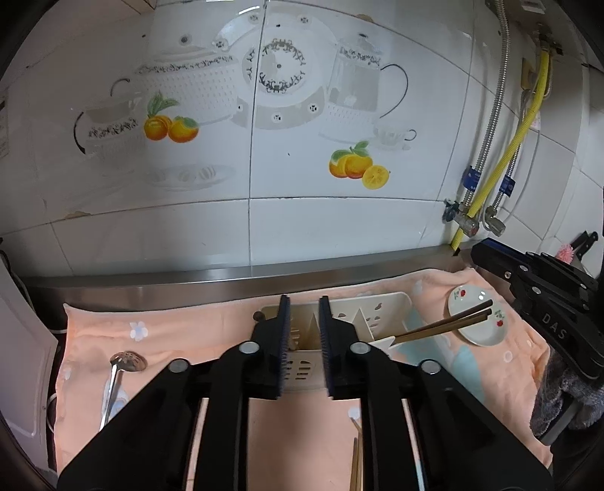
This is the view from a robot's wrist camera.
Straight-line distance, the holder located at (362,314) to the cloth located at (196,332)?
0.252 m
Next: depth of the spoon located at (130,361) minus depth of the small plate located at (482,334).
-0.133 m
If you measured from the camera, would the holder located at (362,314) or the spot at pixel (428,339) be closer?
The holder located at (362,314)
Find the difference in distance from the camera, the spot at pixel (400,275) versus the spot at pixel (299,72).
0.227 m
